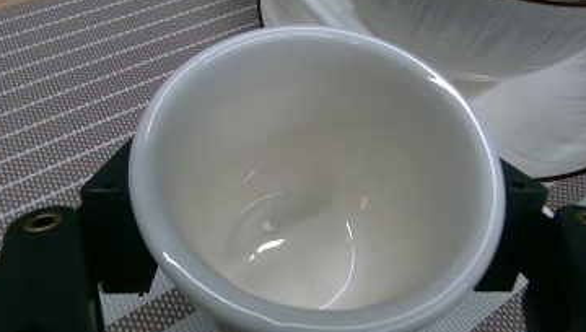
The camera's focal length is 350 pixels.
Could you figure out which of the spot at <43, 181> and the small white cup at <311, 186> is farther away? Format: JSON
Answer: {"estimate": "spot at <43, 181>"}
